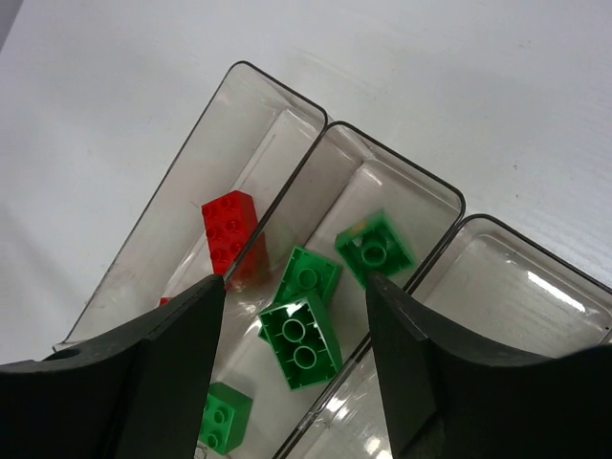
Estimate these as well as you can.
Is the dark green plastic brick seen at (302,339) out of reach for the gripper fingertips if they can only go 38 millimeters in a straight line? Format: JSON -> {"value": true}
Would the fingertips undershoot the square green brick seen at (309,272) if the gripper advanced 30 millimeters? Format: JSON -> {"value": true}
